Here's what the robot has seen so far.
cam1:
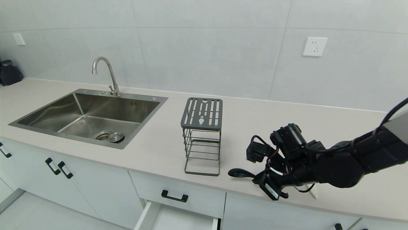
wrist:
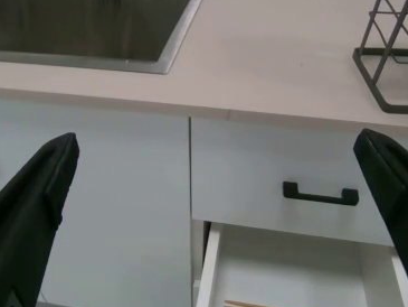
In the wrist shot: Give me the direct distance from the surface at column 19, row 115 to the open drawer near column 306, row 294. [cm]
In the real scene, the surface at column 19, row 115 and the open drawer near column 306, row 294 are separated by 57.3 cm, point to point.
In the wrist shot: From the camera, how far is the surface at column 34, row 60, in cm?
The surface at column 34, row 60 appears at a camera distance of 51.8 cm.
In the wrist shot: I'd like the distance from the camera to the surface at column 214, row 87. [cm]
The distance between the lens and the surface at column 214, row 87 is 46.6 cm.
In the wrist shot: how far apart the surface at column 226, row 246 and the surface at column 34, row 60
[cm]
The segment joining the surface at column 226, row 246 and the surface at column 34, row 60 has a length of 48.5 cm.
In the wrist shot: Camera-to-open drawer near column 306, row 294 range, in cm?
The camera is separated from the open drawer near column 306, row 294 by 67.6 cm.
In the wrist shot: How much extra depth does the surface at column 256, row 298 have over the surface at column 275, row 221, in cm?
How much farther the surface at column 256, row 298 is than the surface at column 275, row 221 from the camera: 10.3 cm.
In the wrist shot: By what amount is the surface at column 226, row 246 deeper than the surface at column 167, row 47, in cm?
Compared with the surface at column 167, row 47, the surface at column 226, row 246 is farther from the lens by 19.1 cm.
